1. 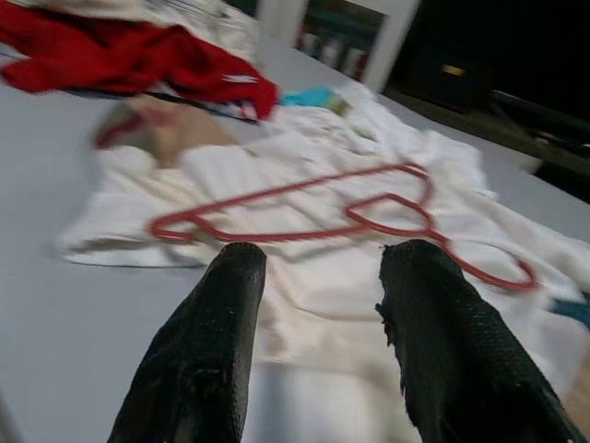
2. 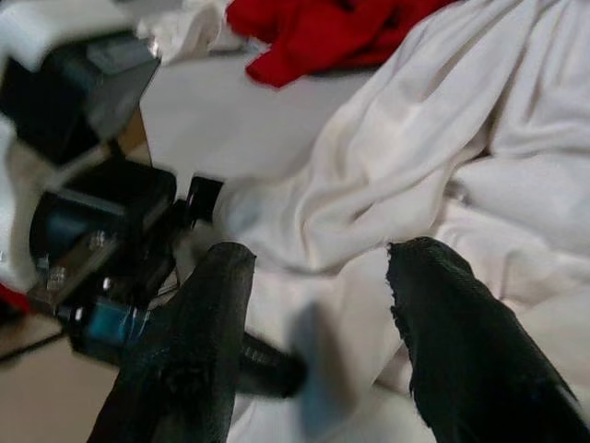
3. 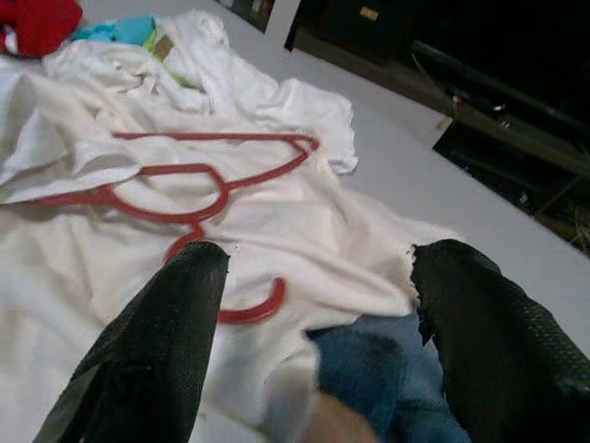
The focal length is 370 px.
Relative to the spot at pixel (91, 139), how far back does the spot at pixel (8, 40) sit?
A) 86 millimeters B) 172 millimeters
A)
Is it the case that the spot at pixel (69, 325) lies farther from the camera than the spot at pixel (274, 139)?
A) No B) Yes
A)
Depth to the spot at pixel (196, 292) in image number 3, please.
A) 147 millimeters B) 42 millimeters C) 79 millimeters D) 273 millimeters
C)
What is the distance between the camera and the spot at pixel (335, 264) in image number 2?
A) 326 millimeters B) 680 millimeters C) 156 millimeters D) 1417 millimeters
C)
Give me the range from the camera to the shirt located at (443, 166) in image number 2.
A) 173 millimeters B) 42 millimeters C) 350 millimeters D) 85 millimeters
A)
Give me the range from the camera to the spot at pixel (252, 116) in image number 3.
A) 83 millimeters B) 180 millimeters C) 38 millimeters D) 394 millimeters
D)
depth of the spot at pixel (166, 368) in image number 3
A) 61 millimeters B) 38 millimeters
A)
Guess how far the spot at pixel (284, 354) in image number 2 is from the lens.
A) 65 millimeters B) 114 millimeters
B)
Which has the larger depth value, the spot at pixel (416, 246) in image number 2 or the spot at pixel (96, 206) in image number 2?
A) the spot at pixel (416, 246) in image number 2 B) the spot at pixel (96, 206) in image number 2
B)
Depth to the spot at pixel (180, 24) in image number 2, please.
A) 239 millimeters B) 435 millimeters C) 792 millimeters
B)
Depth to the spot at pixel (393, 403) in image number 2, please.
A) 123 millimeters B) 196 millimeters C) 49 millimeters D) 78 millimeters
A)
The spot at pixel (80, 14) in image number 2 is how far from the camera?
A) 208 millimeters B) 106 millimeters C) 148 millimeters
B)
